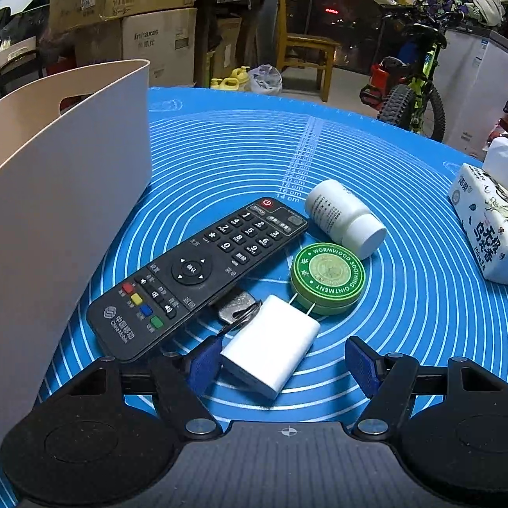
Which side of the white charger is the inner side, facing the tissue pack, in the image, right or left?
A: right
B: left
A
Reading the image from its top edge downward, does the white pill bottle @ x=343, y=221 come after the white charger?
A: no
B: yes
A
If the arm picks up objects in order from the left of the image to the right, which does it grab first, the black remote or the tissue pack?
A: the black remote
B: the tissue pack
A
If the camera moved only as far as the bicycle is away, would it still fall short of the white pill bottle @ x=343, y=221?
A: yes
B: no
B
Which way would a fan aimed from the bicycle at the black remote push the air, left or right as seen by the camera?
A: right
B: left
B
